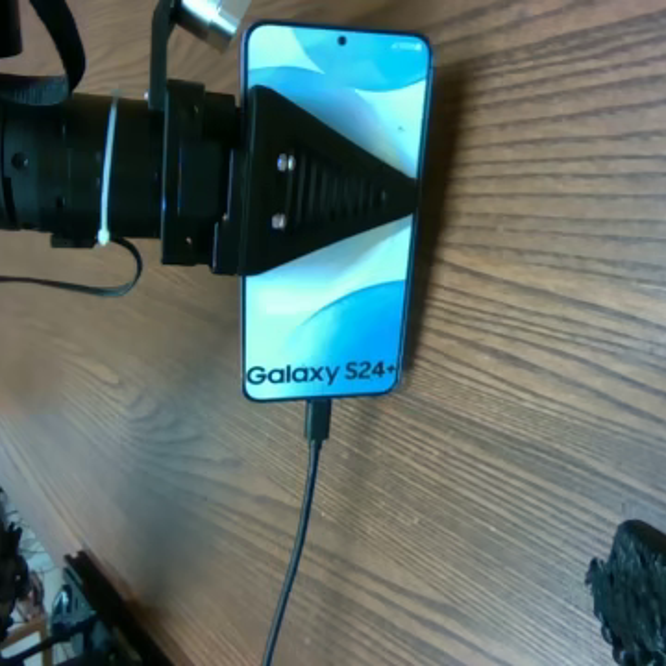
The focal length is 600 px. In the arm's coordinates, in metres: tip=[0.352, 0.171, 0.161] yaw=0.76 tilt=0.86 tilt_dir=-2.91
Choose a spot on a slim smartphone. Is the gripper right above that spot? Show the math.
Slim smartphone: at (328, 302)
Where the gripper would land: (658, 415)
Offset right in the image ~ -0.121 m
Offset up in the image ~ 0.041 m
Image right, in the arm's axes = (cos(yaw), sin(yaw)) = (cos(0.76), sin(0.76)) = (0.725, 0.689)
Image up, in the arm's axes = (-sin(yaw), cos(yaw)) = (-0.689, 0.725)
Move = offset right * image right + offset up * image up = -0.121 * (0.725, 0.689) + 0.041 * (-0.689, 0.725) = (-0.116, -0.054) m
Goal = tip + move = (0.352, 0.171) + (-0.116, -0.054) = (0.236, 0.117) m
Length of the move = sqrt((-0.116)**2 + (-0.054)**2) = 0.128 m
Lined up (within 0.02 m)? 0.128 >= 0.02, so no
